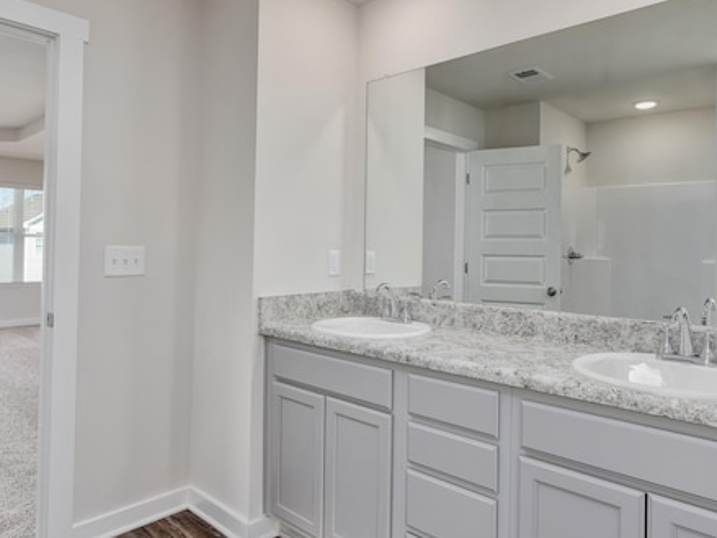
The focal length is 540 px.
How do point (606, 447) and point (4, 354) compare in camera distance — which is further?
point (4, 354)

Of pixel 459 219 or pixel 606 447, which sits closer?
pixel 606 447

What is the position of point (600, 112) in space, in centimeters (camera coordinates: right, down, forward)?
(87, -57, 193)

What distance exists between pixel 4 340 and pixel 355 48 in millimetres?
5918

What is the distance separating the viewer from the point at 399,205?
99.9 inches

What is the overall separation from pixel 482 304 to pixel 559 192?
535mm

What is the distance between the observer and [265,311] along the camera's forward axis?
2.22 m

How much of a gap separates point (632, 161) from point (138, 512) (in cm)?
241

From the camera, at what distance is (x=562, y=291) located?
6.57 ft

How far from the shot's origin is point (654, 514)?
4.16ft

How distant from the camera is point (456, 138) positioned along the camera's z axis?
2353 mm

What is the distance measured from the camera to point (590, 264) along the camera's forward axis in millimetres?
1938

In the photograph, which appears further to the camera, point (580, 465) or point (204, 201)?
point (204, 201)

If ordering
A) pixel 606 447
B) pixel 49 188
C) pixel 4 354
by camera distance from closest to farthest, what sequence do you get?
pixel 606 447
pixel 49 188
pixel 4 354

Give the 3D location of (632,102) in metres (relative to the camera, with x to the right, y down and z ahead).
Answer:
(0.95, -0.58, 1.86)

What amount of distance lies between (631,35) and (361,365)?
1.46m

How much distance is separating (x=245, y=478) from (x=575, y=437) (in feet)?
4.55

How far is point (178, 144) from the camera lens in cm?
240

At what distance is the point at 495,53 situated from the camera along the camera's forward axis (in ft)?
6.92

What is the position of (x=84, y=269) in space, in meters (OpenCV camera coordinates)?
(-1.10, 0.00, 2.13)

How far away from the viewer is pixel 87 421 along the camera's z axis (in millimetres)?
2170

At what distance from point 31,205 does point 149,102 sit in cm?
634

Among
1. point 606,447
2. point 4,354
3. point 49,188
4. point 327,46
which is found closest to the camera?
point 606,447
